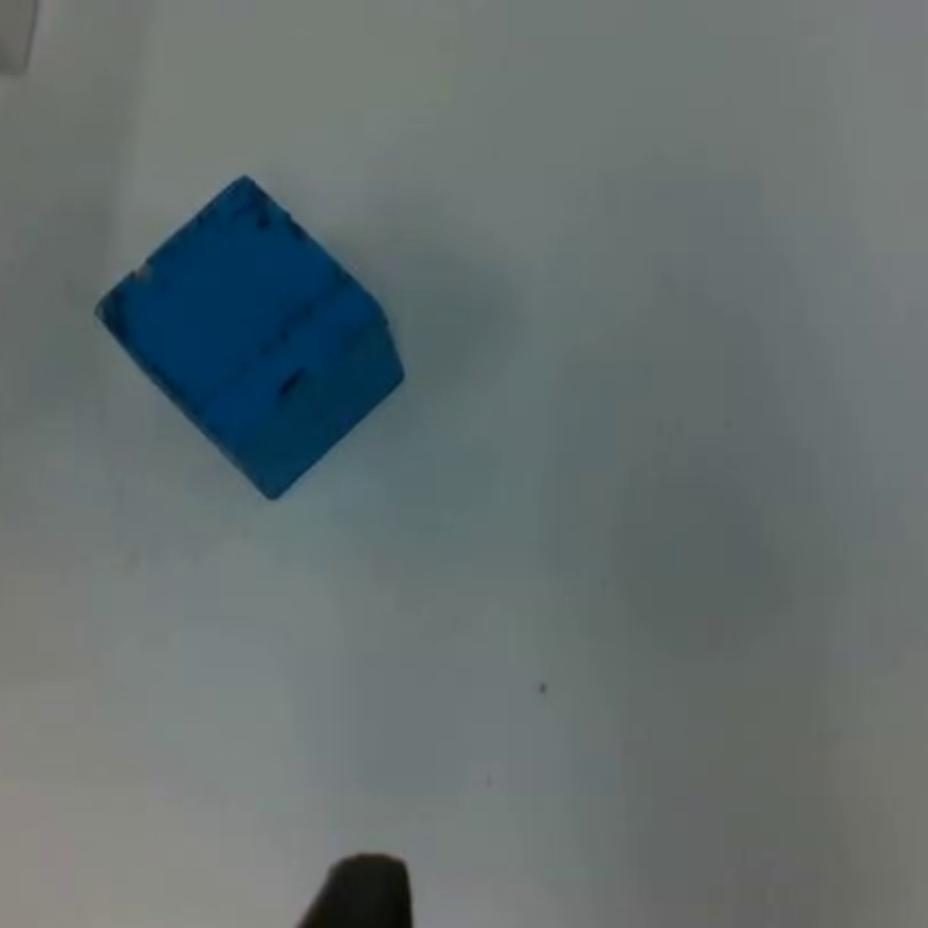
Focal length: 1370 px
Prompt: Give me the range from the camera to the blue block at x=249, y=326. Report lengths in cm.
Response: 32.0

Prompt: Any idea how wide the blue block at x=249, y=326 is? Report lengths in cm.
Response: 6.4

